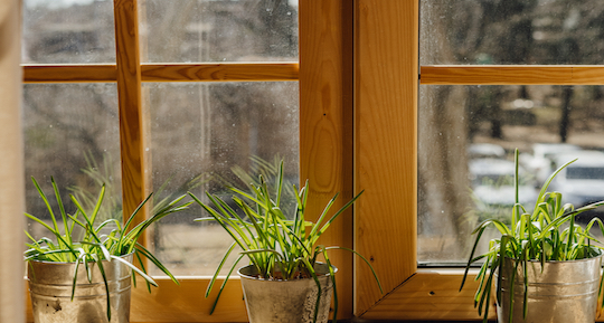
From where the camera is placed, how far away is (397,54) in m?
1.11

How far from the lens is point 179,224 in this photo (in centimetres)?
118

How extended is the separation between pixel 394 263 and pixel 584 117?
47 cm

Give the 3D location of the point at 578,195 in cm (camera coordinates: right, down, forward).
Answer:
(56, 7, 116)

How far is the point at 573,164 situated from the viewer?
3.78 feet

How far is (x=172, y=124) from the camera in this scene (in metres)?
1.16

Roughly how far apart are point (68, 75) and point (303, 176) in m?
0.51

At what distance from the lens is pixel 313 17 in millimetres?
1120

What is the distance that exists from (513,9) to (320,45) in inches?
15.2

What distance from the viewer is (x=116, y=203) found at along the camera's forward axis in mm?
1170

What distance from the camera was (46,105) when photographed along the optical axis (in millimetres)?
1169

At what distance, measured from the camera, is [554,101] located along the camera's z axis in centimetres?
115

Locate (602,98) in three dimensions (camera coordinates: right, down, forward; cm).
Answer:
(59, -12, 115)

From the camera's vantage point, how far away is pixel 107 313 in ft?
3.17

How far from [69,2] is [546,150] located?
0.99 m

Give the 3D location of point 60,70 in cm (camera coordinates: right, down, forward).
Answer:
(-48, -18, 115)

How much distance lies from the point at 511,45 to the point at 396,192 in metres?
0.37

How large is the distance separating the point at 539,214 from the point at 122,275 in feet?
2.61
